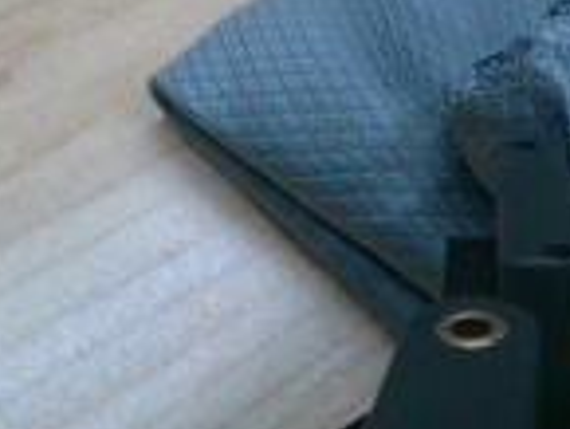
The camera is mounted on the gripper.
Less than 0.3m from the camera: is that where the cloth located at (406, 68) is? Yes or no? Yes.
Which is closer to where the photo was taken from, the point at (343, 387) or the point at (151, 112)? point at (343, 387)
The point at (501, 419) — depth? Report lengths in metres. 0.061
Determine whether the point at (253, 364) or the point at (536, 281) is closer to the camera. point at (536, 281)
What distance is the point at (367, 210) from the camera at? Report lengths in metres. 0.115
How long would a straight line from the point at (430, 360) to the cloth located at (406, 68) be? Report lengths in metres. 0.078
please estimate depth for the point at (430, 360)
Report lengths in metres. 0.068
